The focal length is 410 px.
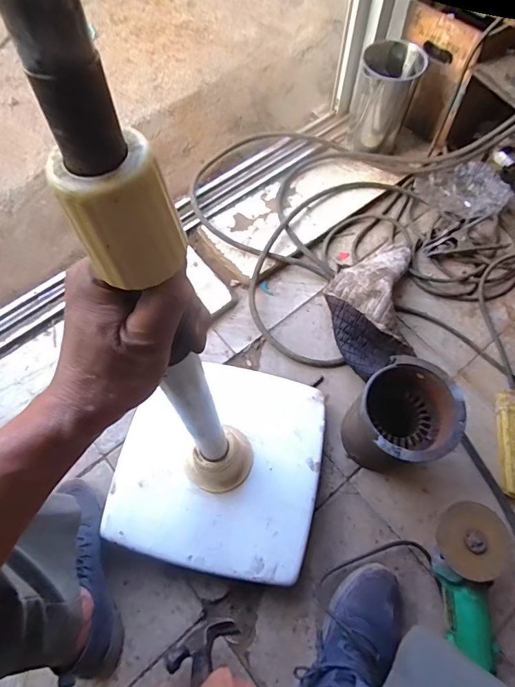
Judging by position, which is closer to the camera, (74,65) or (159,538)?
(74,65)

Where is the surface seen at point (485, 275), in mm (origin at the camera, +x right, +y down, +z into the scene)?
(473, -140, 851)

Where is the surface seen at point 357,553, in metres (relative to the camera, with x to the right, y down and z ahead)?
(0.162, 0.339, 0.665)

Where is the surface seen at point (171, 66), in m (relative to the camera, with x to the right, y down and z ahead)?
(-0.220, -0.706, 1.048)

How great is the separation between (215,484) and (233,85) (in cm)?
95.3

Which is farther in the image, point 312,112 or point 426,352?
point 312,112

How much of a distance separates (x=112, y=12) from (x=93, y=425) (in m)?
1.39

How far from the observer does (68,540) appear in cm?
54.0

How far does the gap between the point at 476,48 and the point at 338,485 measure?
2.898ft

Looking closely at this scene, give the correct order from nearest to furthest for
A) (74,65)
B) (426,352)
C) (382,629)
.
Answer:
(74,65)
(382,629)
(426,352)

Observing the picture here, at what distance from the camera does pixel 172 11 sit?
1.15 m

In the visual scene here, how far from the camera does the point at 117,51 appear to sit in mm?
1084

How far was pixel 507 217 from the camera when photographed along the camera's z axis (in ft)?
2.99

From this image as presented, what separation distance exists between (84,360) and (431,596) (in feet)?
2.19

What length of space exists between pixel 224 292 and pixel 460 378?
1.637 ft

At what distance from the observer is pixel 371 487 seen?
708 mm

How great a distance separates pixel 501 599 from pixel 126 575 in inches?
23.12

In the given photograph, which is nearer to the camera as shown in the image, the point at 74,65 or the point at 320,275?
the point at 74,65

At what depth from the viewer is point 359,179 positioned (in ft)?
3.21

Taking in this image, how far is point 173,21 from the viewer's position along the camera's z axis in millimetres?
1132

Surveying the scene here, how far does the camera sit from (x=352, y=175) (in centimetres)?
98.4

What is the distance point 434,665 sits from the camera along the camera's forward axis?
456mm

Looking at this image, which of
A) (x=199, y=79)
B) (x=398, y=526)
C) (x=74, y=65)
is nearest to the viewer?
(x=74, y=65)
